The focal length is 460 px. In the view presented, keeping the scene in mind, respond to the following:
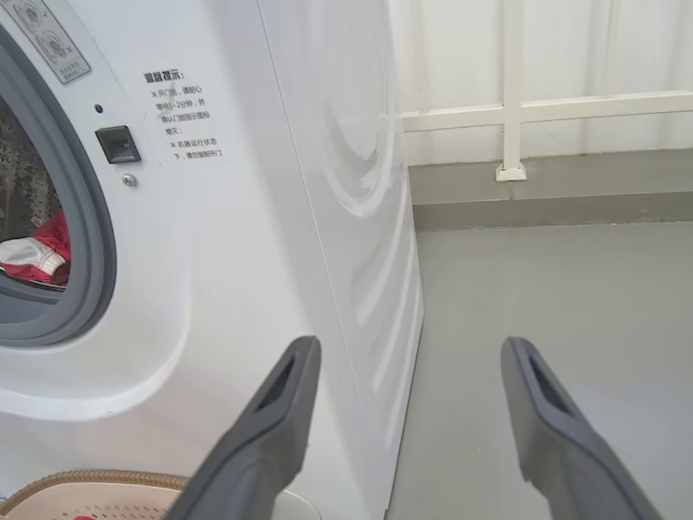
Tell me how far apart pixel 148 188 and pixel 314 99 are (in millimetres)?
130

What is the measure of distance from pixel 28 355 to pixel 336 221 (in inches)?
12.69

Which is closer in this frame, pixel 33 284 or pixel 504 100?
pixel 33 284

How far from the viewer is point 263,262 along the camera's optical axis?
300 millimetres

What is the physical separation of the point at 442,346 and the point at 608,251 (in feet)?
1.492

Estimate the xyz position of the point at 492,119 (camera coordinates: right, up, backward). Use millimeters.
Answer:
(347, 332, -1101)

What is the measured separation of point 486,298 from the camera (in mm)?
870

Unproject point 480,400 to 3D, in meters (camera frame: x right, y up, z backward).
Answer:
(0.199, -0.209, -0.652)

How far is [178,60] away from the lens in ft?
0.815

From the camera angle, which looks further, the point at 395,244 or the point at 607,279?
the point at 607,279

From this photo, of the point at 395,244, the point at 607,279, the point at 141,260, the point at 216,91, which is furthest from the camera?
the point at 607,279

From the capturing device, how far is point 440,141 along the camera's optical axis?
49.16 inches

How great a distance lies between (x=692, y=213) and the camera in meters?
0.951

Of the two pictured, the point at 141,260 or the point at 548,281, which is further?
the point at 548,281

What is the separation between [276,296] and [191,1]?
0.166 m

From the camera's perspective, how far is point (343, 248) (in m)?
0.401

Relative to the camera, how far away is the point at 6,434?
20.08 inches

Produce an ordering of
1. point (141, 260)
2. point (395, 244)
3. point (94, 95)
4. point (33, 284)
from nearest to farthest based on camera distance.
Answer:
point (94, 95) < point (141, 260) < point (33, 284) < point (395, 244)

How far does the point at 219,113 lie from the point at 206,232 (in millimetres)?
76

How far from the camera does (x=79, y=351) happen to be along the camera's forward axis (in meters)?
0.429

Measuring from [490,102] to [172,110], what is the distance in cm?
103.8

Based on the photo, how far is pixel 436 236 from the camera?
112.7cm

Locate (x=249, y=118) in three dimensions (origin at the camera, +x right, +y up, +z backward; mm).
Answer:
(-51, 75, -261)
